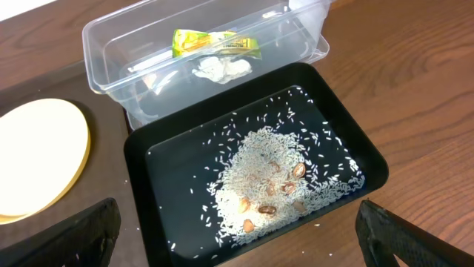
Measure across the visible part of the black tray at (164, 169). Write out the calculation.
True size ~ 27.1 cm
Edges: (138, 213), (353, 121)
Apparent size = sqrt((353 - 138)**2 + (213 - 121)**2) = 234 px
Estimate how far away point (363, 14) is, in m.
0.393
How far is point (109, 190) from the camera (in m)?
0.317
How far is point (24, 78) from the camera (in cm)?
43.4
